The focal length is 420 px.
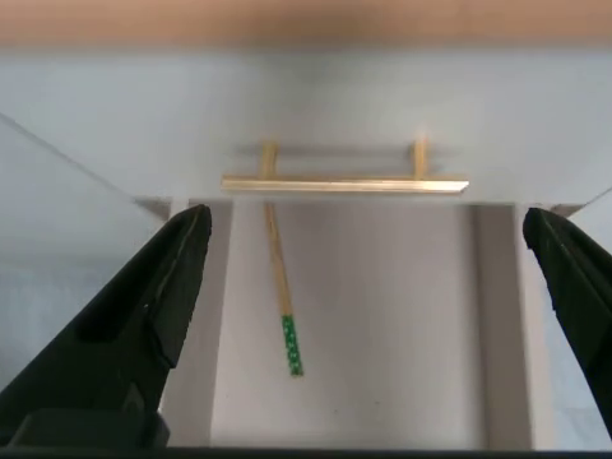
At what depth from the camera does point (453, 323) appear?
0.511 meters

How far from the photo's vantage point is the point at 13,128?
9.69 inches

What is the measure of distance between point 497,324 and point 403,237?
157 millimetres

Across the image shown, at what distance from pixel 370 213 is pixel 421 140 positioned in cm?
31.9

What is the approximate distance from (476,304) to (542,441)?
192 mm

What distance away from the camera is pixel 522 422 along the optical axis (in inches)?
14.63

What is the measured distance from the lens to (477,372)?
0.493 meters

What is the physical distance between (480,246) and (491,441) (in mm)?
227

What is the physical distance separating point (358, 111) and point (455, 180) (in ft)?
0.347

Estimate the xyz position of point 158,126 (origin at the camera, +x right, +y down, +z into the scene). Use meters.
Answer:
(-0.082, -0.057, 0.236)

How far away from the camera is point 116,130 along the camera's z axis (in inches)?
9.53

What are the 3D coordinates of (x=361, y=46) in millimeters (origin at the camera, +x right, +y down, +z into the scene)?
(22, -73, 162)

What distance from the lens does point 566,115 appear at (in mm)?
200

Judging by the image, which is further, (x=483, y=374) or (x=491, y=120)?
(x=483, y=374)

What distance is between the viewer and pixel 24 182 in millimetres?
332

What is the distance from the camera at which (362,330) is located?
52.9 centimetres

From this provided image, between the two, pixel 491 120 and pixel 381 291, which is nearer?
pixel 491 120

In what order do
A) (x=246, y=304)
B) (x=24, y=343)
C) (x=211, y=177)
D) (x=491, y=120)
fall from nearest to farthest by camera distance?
1. (x=491, y=120)
2. (x=211, y=177)
3. (x=246, y=304)
4. (x=24, y=343)

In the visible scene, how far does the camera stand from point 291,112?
8.43 inches

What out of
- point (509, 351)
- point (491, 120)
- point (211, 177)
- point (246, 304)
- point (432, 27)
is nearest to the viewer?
point (432, 27)

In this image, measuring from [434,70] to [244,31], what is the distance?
0.263 ft

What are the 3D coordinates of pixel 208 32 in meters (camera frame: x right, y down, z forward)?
(-0.038, -0.076, 0.163)

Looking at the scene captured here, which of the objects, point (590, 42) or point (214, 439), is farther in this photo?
point (214, 439)
